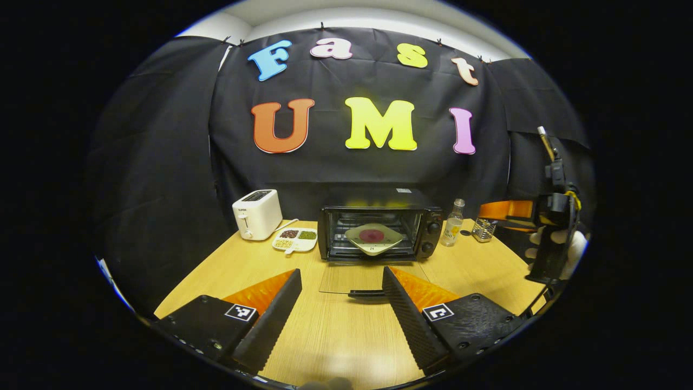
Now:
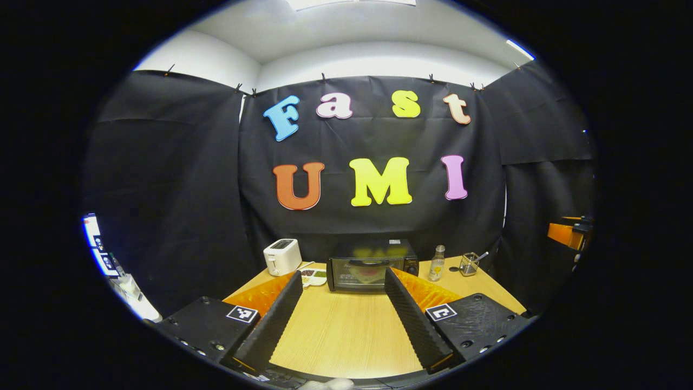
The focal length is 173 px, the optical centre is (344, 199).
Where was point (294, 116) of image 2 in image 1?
[284, 56]
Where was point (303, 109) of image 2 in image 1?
[295, 51]
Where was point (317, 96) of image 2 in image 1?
[312, 40]
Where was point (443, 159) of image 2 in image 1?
[451, 110]
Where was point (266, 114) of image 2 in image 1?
[251, 57]
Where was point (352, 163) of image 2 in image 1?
[348, 101]
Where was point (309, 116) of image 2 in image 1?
[302, 56]
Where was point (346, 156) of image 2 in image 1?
[342, 94]
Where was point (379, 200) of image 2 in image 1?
[379, 143]
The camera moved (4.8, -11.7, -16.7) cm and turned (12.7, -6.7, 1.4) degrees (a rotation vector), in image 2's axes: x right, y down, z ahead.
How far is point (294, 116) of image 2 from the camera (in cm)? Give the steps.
In image 1: (284, 56)
Lens distortion: too large to triangulate
Depth by eye ≈ 92.6 cm
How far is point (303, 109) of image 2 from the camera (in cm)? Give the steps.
In image 1: (295, 51)
Lens distortion: too large to triangulate
Depth by eye ≈ 92.5 cm
